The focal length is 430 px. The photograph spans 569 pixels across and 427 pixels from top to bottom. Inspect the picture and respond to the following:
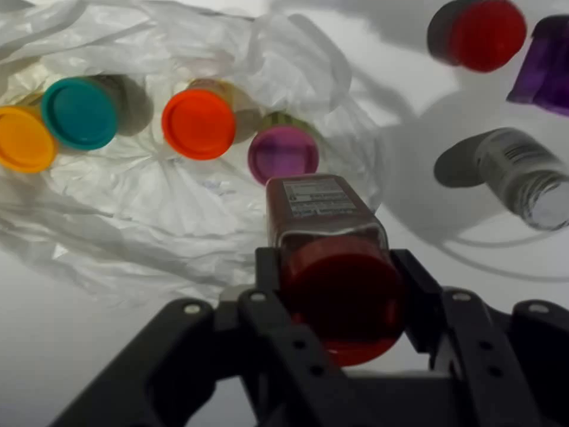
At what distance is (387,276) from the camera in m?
0.143

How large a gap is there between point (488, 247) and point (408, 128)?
5.98 inches

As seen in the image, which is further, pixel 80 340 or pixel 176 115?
pixel 80 340

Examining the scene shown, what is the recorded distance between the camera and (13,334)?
0.511 m

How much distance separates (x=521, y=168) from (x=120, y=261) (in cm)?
31.5

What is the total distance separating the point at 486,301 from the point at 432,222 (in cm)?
12.4

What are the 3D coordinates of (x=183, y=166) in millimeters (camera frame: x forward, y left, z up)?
(361, 85, 39)

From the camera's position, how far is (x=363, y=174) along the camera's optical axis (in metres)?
0.346

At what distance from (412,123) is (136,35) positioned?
0.216m

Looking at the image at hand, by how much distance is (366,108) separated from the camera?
0.345 meters

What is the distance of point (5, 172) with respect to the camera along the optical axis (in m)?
0.325

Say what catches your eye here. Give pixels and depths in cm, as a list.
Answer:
- white plastic bag (164, 204): 38.6 cm
- red-capped bottle (318, 204): 18.2 cm

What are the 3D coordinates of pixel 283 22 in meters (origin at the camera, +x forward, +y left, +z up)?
(0.300, 0.001, 0.131)

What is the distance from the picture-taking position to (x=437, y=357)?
12.5 cm

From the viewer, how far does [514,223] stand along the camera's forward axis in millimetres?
408

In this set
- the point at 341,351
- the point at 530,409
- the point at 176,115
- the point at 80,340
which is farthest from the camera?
the point at 80,340

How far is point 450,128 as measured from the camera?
1.165ft

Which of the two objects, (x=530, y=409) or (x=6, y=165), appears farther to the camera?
(x=6, y=165)
